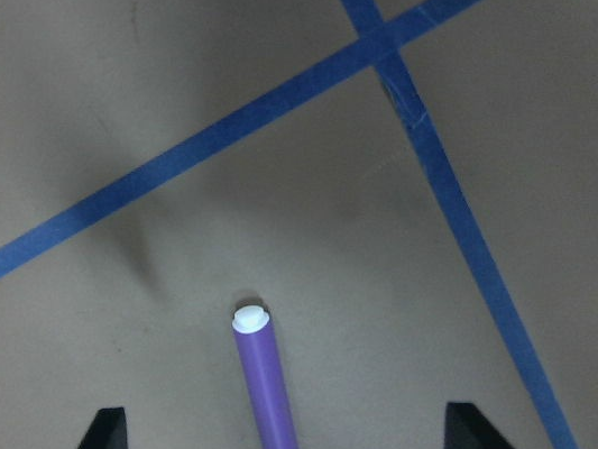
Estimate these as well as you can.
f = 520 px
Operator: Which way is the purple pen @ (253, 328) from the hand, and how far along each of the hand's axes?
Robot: left by 0.008 m, then up by 0.014 m, then forward by 0.045 m
